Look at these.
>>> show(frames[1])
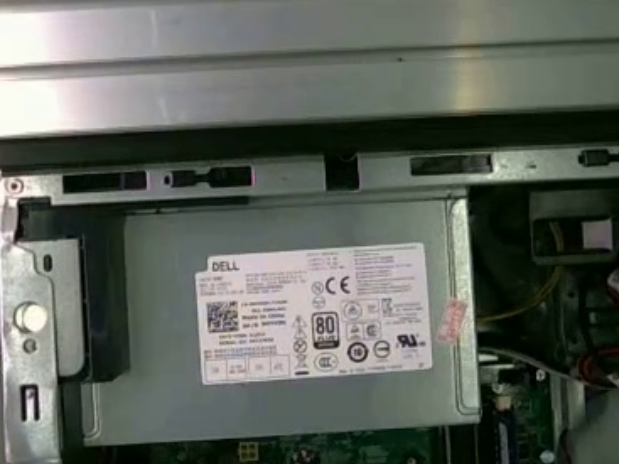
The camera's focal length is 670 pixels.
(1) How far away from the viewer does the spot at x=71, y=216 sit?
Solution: 206 mm.
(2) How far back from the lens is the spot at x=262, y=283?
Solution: 222 mm.
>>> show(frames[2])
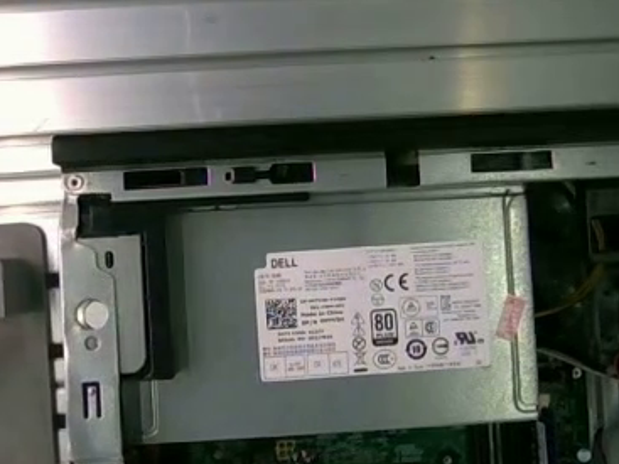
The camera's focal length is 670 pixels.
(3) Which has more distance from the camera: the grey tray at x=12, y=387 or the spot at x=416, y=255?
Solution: The grey tray at x=12, y=387.
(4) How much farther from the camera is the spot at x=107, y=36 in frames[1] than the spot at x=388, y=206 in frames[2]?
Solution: 145 mm.
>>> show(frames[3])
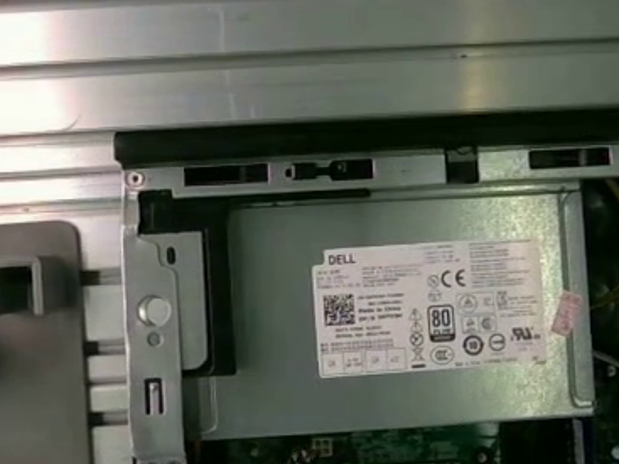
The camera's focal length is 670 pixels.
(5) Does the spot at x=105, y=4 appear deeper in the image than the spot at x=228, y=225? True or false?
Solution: True.
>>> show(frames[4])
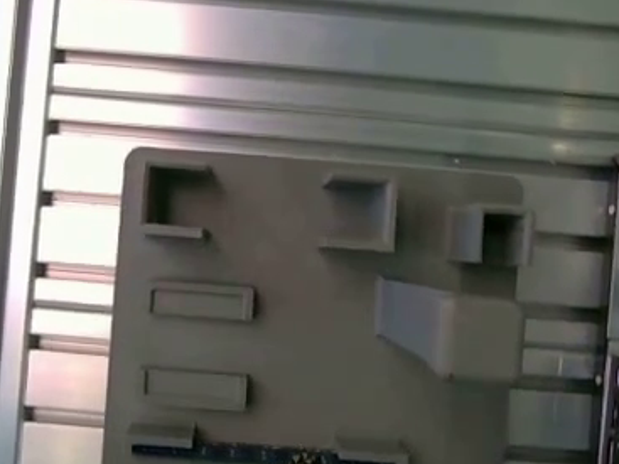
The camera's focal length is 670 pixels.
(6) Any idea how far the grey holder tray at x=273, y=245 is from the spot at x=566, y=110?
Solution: 180 mm.
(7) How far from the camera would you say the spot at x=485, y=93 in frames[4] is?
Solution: 384 mm.
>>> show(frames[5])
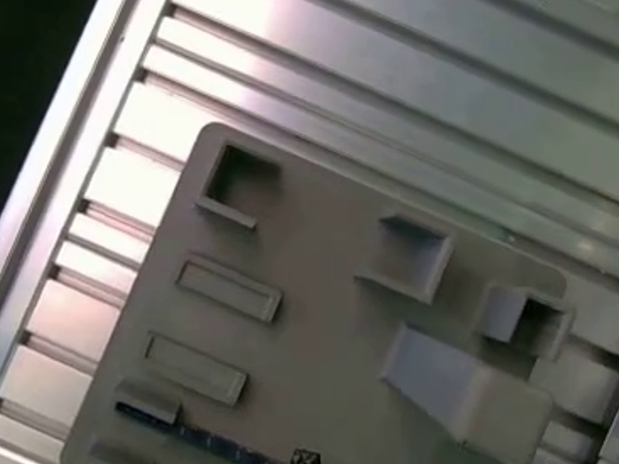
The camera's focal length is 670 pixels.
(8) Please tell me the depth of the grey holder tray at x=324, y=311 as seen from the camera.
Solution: 365 mm.
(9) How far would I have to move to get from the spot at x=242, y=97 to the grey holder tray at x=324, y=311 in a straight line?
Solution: 127 mm.
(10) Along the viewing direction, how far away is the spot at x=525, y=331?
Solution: 366 mm.
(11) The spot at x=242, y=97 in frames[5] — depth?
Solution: 371 mm.
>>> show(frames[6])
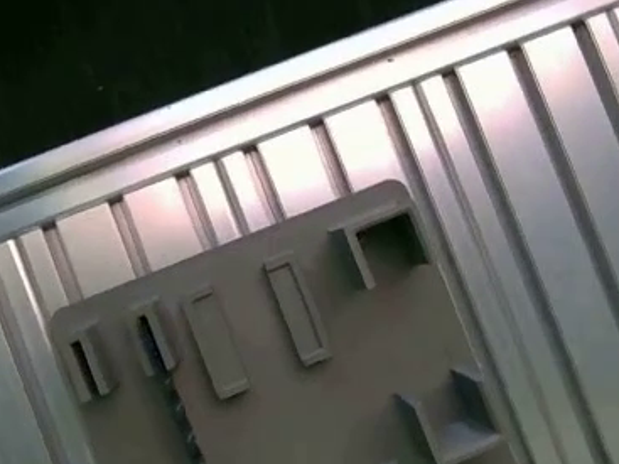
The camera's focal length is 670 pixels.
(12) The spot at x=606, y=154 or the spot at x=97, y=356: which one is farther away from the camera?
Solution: The spot at x=606, y=154.
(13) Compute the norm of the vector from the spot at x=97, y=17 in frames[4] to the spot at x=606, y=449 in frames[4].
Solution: 362 mm.
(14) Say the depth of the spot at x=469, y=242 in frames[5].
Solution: 377 mm.
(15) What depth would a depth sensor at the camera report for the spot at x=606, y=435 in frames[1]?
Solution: 391 mm.
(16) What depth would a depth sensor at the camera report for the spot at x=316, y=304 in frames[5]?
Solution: 365 mm.
